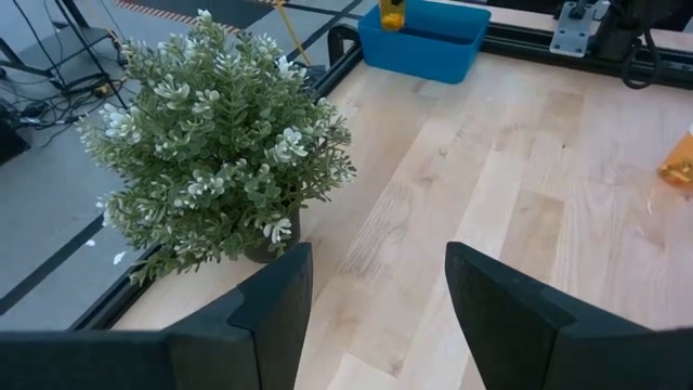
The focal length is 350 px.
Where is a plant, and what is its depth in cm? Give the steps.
Position in the image: (222, 145)
Edges: (107, 167), (333, 107)
Apparent size = sqrt((333 - 107)**2 + (167 - 107)**2) = 234 px
True size ~ 16.7 cm
Depth = focal length * true size / apparent size = 350 * 16.7 / 234 = 25.0 cm
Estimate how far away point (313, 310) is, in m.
0.324
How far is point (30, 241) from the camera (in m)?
1.499
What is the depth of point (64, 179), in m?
1.732
